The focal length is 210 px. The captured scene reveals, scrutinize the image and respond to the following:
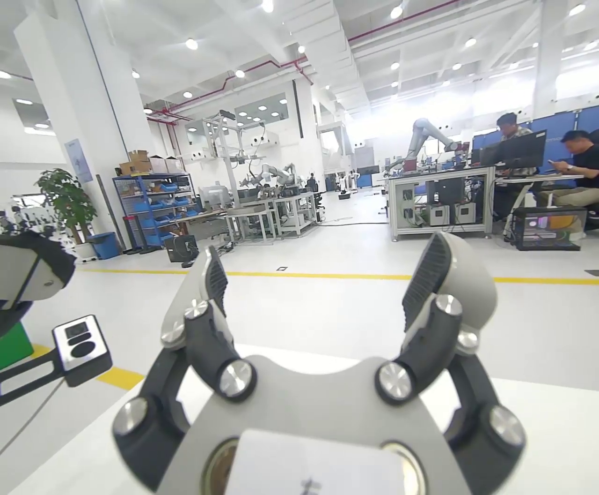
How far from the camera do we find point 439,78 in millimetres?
5984

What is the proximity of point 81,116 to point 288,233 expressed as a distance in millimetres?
3870

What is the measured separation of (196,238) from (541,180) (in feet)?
17.14

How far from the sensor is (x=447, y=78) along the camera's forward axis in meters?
5.97

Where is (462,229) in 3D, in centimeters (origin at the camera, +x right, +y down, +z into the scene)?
(191.3, -3.0, 275.1)

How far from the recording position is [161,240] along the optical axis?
4220mm

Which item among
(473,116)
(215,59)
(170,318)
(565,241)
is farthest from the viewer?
(473,116)

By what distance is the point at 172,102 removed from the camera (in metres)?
6.03

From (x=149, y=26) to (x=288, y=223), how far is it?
4.61 meters

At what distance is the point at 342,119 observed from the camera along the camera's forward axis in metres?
6.79

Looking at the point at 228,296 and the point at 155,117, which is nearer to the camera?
the point at 228,296

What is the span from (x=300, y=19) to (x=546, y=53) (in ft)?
15.54

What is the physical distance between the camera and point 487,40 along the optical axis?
195.17 inches

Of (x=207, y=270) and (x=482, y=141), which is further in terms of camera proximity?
(x=482, y=141)

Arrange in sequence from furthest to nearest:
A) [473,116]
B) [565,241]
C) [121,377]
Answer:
1. [473,116]
2. [565,241]
3. [121,377]

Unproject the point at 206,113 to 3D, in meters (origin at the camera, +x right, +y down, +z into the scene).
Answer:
(-3.383, -3.579, 6.324)

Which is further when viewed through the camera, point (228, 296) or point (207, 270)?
point (228, 296)

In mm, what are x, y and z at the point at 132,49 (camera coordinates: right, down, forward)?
(-3869, -3789, 4345)

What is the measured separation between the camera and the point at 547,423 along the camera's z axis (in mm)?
302

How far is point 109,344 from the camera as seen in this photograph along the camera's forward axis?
1.70 meters

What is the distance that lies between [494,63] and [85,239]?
10050 millimetres

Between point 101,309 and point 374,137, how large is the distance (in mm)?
7312

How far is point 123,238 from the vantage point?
13.063 ft
